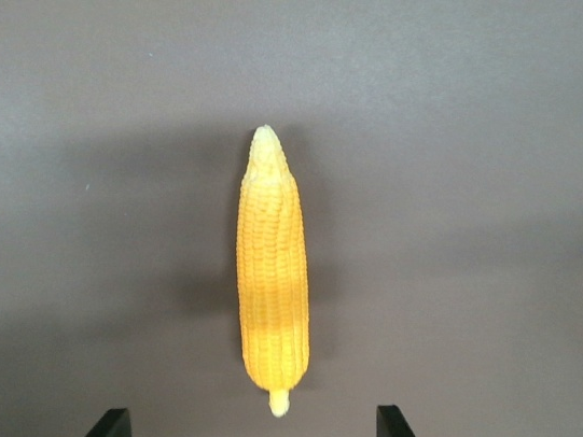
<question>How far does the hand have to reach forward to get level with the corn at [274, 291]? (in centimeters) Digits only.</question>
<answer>11.8</answer>
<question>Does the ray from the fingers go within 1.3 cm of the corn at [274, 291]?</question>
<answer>No</answer>
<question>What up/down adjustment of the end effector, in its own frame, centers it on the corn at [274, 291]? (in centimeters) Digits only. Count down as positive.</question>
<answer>-2.6</answer>
